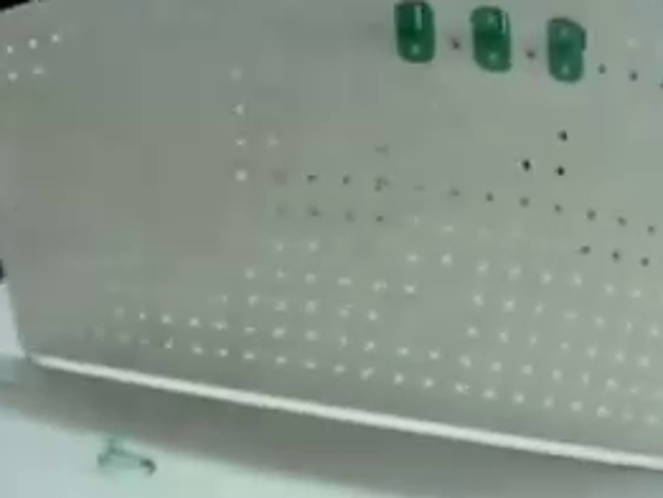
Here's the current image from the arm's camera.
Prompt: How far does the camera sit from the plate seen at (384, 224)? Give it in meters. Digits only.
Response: 0.393

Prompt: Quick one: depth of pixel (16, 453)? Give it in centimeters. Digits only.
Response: 36.7

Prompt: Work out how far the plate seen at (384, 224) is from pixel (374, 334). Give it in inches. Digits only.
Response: 3.5

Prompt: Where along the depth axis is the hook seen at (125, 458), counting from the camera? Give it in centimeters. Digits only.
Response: 37.8

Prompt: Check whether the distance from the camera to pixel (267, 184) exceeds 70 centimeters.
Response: No.

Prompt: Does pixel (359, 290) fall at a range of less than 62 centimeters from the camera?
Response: Yes.

